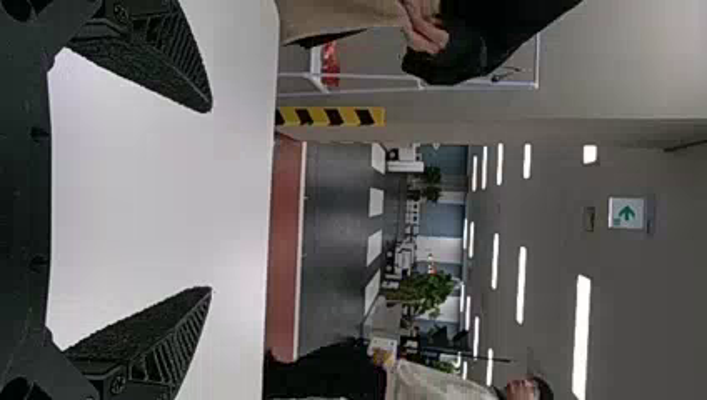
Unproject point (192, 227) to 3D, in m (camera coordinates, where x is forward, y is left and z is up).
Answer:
(0.432, 0.193, -0.035)

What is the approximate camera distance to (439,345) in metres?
6.487

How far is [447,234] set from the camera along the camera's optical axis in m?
8.913

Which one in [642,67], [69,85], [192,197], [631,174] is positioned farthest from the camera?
[631,174]

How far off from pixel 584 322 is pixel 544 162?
100.68 inches

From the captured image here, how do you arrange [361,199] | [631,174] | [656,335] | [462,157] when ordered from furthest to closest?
[462,157], [361,199], [631,174], [656,335]

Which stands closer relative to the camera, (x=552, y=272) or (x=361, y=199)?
(x=552, y=272)

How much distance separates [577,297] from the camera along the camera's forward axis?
386.2 cm

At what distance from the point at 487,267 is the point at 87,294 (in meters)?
8.886

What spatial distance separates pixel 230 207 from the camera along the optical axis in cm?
51.3

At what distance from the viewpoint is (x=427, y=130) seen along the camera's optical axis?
2342 mm

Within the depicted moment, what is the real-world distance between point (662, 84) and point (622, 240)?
5.578ft

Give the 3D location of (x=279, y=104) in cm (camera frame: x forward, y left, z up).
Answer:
(224.6, 46.3, 58.8)

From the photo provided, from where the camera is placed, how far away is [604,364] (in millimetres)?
3232

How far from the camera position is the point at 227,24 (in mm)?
484

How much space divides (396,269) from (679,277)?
6.933 metres

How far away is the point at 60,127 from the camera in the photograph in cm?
27.5

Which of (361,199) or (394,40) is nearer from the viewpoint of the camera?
(394,40)

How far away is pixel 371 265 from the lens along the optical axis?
731.7 centimetres

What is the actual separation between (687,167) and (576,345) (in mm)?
2323

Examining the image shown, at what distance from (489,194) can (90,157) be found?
8641 millimetres

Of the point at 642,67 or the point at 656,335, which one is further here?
the point at 656,335

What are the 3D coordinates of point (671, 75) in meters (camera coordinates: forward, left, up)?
(1.811, -1.607, 0.622)
